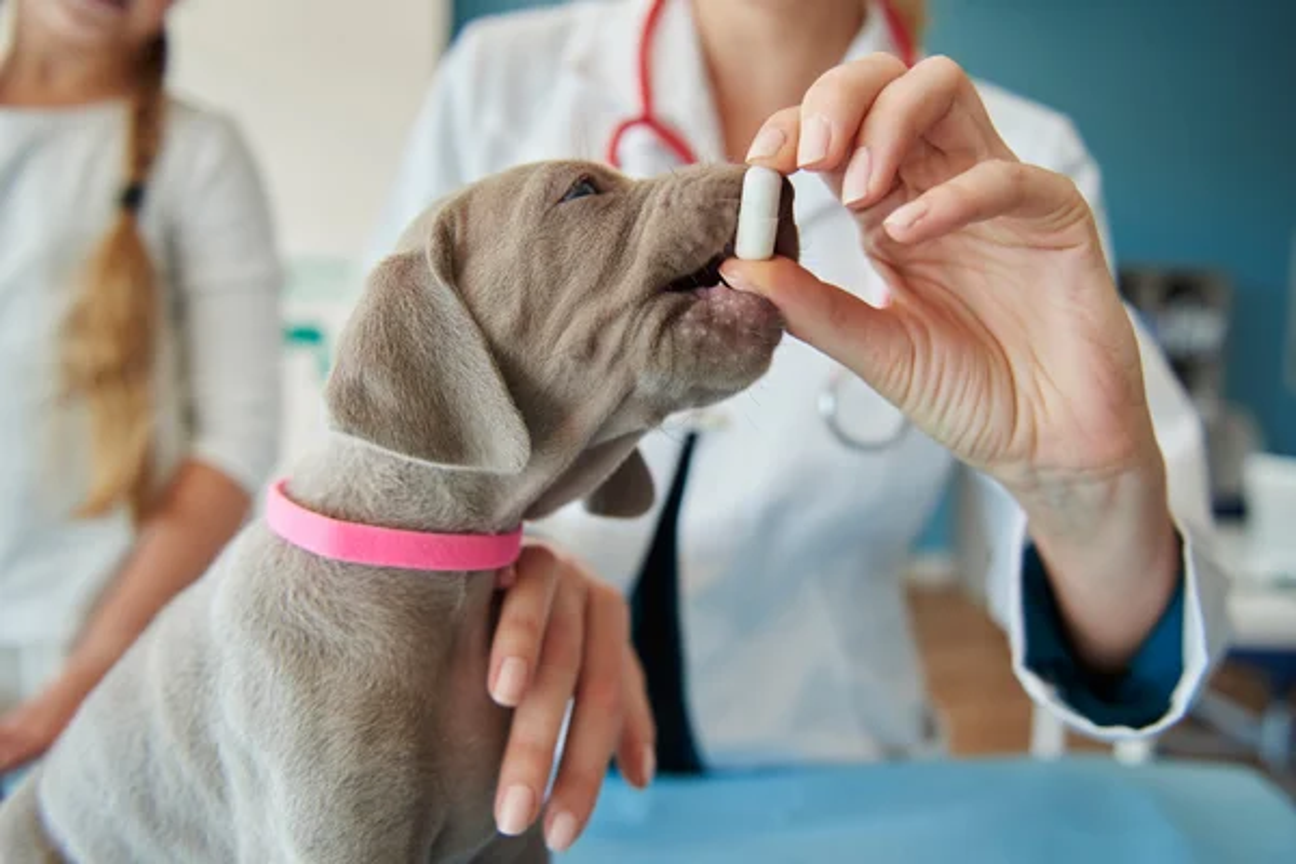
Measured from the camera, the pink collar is 16 in away.
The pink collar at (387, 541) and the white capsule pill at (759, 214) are 5 in apart.
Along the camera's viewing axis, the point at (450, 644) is 16 in out.
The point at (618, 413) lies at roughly 16 in from the camera.
